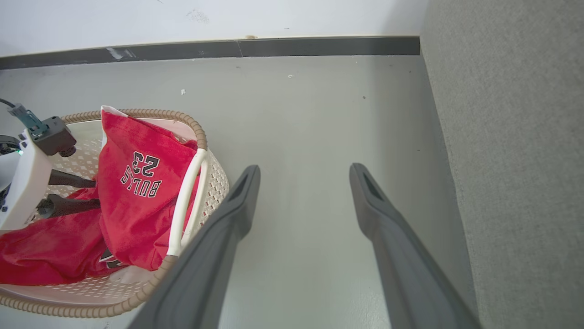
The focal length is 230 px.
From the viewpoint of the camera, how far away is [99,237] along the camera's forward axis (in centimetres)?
28.8

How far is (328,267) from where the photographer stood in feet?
1.086

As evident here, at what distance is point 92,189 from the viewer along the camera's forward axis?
31.3cm

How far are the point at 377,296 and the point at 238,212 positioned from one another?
319 millimetres

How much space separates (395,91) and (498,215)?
33.6 centimetres

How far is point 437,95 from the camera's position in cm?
29.8

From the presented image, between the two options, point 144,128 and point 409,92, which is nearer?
point 144,128

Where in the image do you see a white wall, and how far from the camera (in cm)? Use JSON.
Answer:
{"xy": [227, 18], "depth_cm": 45.6}

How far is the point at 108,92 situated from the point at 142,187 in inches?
15.72

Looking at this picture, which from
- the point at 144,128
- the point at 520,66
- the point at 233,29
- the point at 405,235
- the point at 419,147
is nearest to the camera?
the point at 405,235

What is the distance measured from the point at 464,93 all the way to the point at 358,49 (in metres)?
0.321

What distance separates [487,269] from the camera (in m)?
0.189

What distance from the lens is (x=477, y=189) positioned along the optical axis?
0.208 meters

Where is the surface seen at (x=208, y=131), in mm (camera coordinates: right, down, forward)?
(-172, -64, 454)

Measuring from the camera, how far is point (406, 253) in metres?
0.062

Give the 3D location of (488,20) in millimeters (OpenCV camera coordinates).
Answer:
(178, -130, 193)

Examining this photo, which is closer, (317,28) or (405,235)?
(405,235)

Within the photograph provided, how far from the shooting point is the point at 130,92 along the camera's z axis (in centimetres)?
52.6
